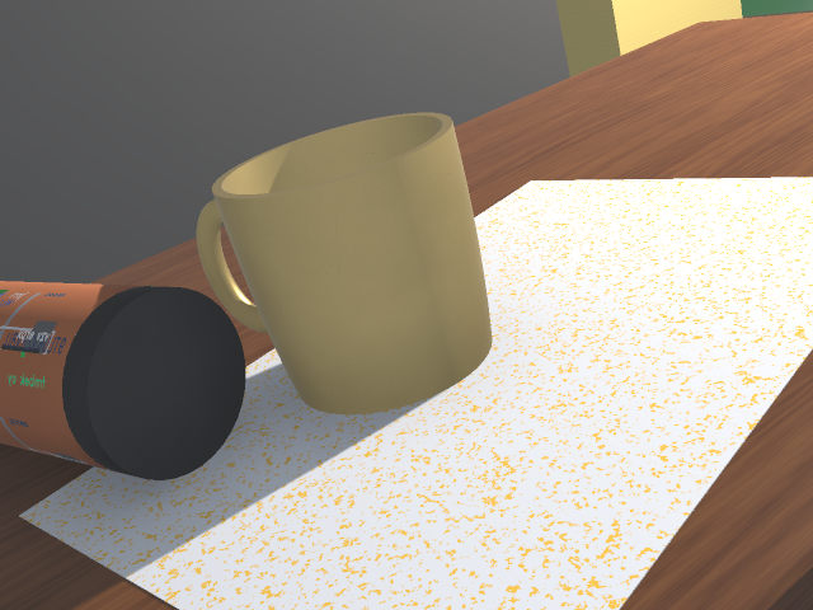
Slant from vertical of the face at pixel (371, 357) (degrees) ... 5
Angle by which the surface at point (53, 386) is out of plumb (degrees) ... 27
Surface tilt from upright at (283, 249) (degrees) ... 1
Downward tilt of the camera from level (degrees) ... 22
